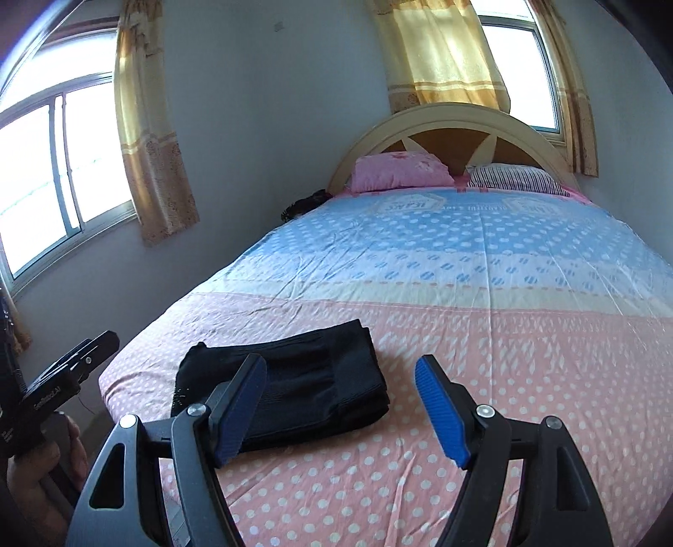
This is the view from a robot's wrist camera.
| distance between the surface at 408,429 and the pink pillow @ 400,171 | 1.348 meters |
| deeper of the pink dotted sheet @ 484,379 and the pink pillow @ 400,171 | the pink pillow |
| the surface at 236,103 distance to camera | 1.511 meters |
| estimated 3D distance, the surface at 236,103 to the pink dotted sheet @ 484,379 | 2.222 meters |
